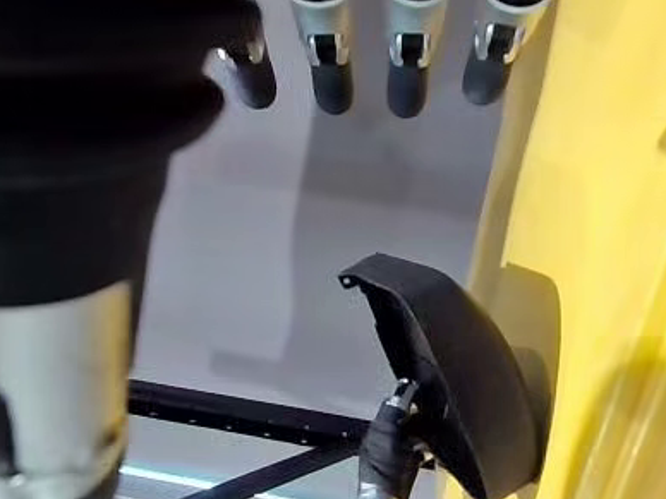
Comparing how far the spot at pixel (35, 273) and the spot at pixel (486, 319) are from the camera, the nearer is the spot at pixel (35, 273).
The picture puts the spot at pixel (78, 330) at a depth of 69 mm.
Along the camera's viewing axis, the spot at pixel (412, 107) is 209 mm out.
The depth of the spot at pixel (287, 424) minus the depth of the spot at pixel (256, 62) comes out to 627 mm.
The camera is separated from the spot at pixel (100, 302) by 70 mm.
